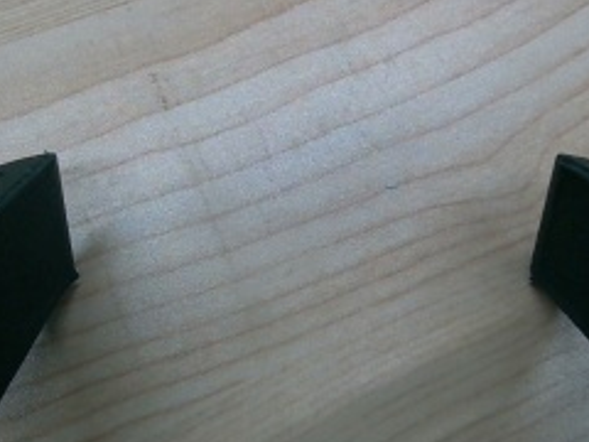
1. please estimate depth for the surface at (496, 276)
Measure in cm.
That's 11.3cm.
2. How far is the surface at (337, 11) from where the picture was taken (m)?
Somewhere near 0.125m.
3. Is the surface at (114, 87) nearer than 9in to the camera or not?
Yes
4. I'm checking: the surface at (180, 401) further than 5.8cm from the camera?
Yes
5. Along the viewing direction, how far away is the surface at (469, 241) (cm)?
11.4cm.
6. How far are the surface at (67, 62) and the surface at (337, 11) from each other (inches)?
Close to 2.5in.
